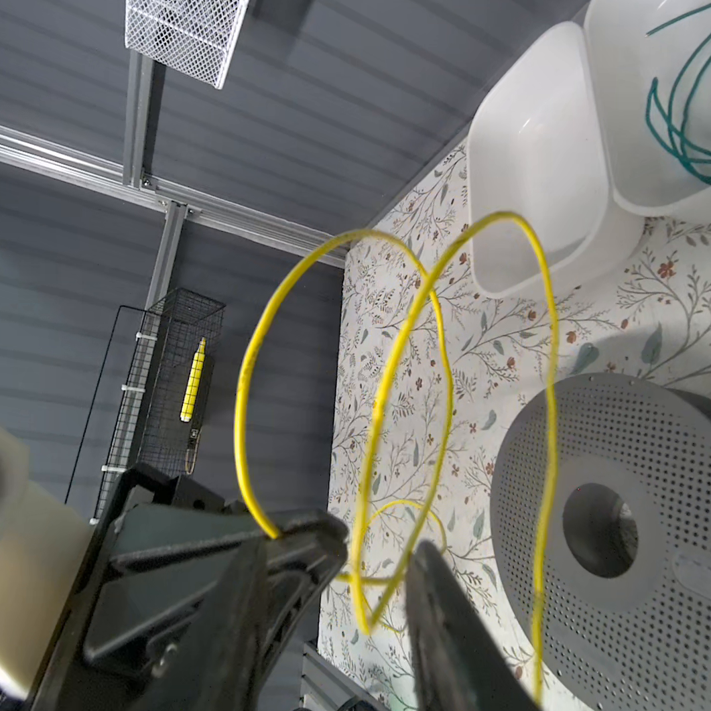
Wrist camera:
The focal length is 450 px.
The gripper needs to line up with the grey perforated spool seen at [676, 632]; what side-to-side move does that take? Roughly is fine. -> Estimate: 19 cm to the right.
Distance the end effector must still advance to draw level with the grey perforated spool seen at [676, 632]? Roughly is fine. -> 8 cm forward.
